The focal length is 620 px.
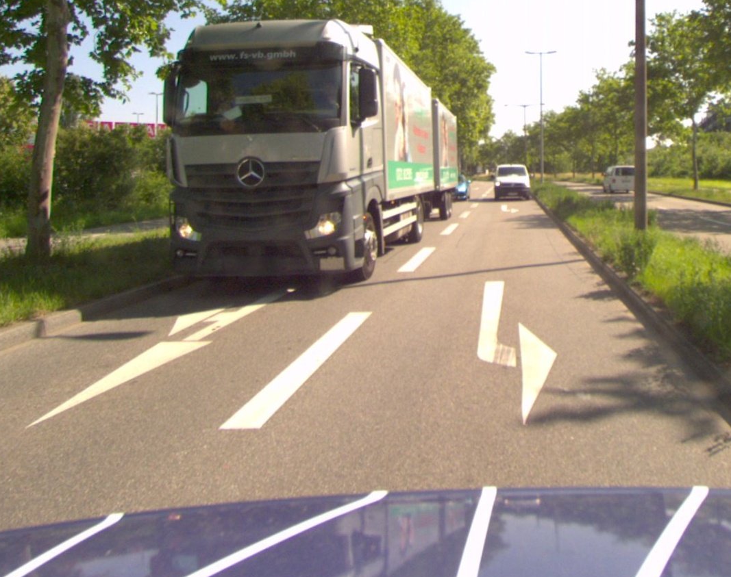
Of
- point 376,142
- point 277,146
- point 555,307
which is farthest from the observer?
point 376,142

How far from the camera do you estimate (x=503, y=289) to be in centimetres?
870

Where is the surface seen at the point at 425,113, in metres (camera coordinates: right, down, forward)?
(1.45, -4.10, 14.30)

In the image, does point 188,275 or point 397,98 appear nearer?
point 188,275

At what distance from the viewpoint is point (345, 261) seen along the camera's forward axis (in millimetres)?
8220

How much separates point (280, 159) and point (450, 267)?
13.2 feet

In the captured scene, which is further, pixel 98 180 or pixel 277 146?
pixel 98 180

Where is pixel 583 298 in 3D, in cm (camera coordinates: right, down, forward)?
(283, 15, 778)

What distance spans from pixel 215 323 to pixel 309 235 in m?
1.45

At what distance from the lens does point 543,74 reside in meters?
41.7

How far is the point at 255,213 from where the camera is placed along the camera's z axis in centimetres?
828

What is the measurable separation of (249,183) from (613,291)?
490 cm

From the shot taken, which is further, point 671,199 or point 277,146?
point 671,199

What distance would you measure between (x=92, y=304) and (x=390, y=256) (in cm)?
579

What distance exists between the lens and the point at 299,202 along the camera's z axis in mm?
8093

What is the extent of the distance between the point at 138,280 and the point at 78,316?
2121 millimetres

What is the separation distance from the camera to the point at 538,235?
15.4 m

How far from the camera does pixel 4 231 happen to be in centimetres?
1789

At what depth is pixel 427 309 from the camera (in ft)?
25.8

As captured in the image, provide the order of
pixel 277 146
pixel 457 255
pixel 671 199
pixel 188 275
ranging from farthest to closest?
pixel 671 199, pixel 457 255, pixel 188 275, pixel 277 146

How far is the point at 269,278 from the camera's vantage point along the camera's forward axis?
328 inches

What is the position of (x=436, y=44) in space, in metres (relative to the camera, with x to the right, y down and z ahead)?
(4.38, -14.79, 36.21)

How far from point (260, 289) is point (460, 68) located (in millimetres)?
28729
